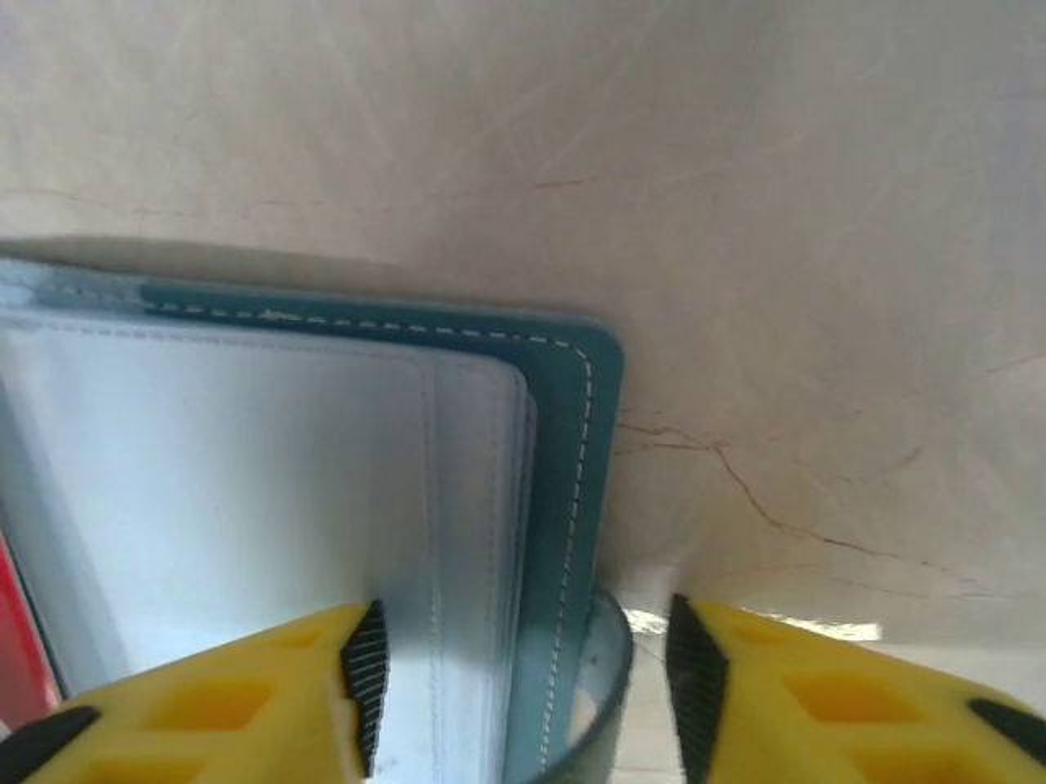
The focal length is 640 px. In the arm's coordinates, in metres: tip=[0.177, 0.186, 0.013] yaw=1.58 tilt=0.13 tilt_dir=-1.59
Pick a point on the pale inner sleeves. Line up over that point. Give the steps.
Pale inner sleeves: at (247, 490)
Where the gripper would land: (529, 608)
Error right in the picture: about -0.041 m
Error up in the picture: about 0.019 m
Picture right, in the arm's axes = (cos(yaw), sin(yaw)) = (cos(1.58), sin(1.58)) = (-0.009, 1.000)
Picture up, in the arm's axes = (-sin(yaw), cos(yaw)) = (-1.000, -0.009)
Move = error right * picture right + error up * picture up = -0.041 * (-0.009, 1.000) + 0.019 * (-1.000, -0.009) = (-0.019, -0.041) m
Target = tip + move = (0.177, 0.186) + (-0.019, -0.041) = (0.158, 0.145) m
Length of the move = sqrt((-0.019)^2 + (-0.041)^2) = 0.045 m
Lined up already (within 0.02 m)? 0.045 >= 0.02, so no
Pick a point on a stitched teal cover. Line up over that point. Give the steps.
Stitched teal cover: at (574, 490)
Where the gripper would land: (529, 608)
Error right in the picture: about 0.006 m
Error up in the picture: about 0.023 m
Picture right, in the arm's axes = (cos(yaw), sin(yaw)) = (cos(1.58), sin(1.58)) = (-0.009, 1.000)
Picture up, in the arm's axes = (-sin(yaw), cos(yaw)) = (-1.000, -0.009)
Move = error right * picture right + error up * picture up = 0.006 * (-0.009, 1.000) + 0.023 * (-1.000, -0.009) = (-0.023, 0.006) m
Target = tip + move = (0.177, 0.186) + (-0.023, 0.006) = (0.154, 0.192) m
Length of the move = sqrt((-0.023)^2 + 0.006^2) = 0.024 m
Lined up already (within 0.02 m)? 0.024 >= 0.02, so no
